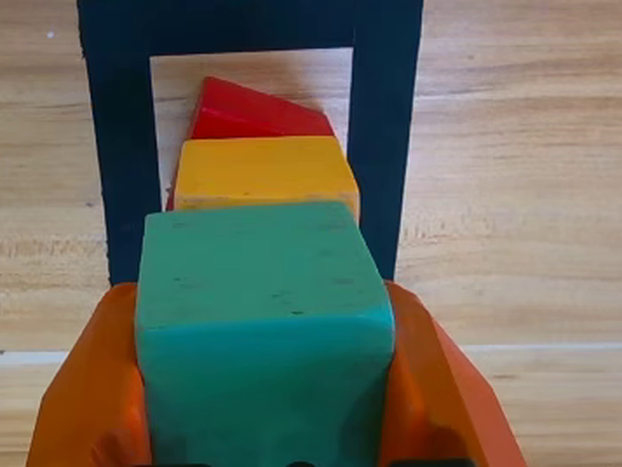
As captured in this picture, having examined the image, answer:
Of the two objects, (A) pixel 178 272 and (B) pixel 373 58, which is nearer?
(A) pixel 178 272

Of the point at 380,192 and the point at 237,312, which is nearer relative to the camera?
the point at 237,312

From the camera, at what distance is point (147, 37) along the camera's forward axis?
207 millimetres

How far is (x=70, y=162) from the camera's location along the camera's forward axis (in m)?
0.221

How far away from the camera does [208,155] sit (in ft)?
0.535

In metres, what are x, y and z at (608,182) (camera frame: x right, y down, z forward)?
(0.098, -0.017, 0.244)

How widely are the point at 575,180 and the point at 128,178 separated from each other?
0.149m

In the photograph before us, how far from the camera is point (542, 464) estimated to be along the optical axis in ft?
0.977

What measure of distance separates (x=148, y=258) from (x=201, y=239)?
0.034 feet

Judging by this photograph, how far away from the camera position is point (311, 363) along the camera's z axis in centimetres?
10.8

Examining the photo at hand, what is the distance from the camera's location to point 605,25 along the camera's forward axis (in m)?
0.221

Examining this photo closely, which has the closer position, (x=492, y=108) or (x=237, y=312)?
(x=237, y=312)

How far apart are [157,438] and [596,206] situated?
0.187 metres

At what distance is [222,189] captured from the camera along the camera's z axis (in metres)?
0.148

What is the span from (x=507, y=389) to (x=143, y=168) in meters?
0.165

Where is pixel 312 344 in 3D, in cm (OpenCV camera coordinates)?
(0.0, 1.7, 10.6)

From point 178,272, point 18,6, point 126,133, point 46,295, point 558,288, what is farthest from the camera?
point 558,288

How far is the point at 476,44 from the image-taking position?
0.721ft

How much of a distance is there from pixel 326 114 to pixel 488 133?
5.3 cm

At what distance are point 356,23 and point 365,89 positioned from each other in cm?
2.0

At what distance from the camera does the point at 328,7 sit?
210mm

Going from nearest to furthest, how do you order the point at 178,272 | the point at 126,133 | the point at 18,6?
the point at 178,272 < the point at 18,6 < the point at 126,133

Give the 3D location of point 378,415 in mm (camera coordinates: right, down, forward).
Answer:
(11, 30, 115)
